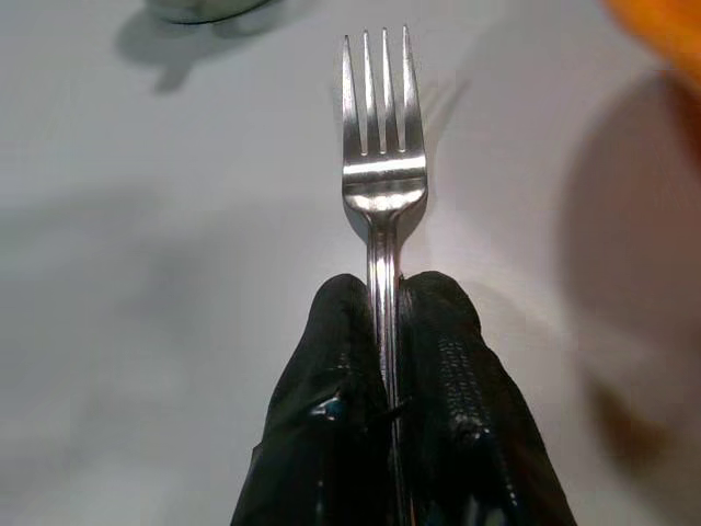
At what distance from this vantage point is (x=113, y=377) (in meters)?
0.116

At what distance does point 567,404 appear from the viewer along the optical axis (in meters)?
0.092

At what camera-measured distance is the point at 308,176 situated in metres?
0.133

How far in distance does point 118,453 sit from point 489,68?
0.151m

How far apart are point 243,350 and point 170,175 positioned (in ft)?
0.233

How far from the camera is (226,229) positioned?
0.131 meters

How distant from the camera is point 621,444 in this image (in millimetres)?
87

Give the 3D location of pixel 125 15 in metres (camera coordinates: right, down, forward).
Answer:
(-0.110, -0.120, 0.217)

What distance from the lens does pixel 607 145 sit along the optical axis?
0.399ft

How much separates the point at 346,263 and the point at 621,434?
70mm

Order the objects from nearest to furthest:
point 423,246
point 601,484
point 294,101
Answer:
1. point 601,484
2. point 423,246
3. point 294,101

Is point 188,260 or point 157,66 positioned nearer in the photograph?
point 188,260

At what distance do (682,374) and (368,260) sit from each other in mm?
72

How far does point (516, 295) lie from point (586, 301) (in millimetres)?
15

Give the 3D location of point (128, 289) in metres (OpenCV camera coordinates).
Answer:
(-0.064, 0.009, 0.128)

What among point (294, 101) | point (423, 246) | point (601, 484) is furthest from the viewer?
point (294, 101)

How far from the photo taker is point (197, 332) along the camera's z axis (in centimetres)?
11.7

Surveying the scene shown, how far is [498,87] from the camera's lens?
0.452 ft

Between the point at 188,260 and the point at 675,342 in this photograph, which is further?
the point at 188,260

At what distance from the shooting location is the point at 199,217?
0.446ft

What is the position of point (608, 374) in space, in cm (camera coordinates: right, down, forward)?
(5.5, 2.4, 9.4)

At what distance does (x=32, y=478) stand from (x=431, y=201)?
0.121 m

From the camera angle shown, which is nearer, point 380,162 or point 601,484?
point 601,484
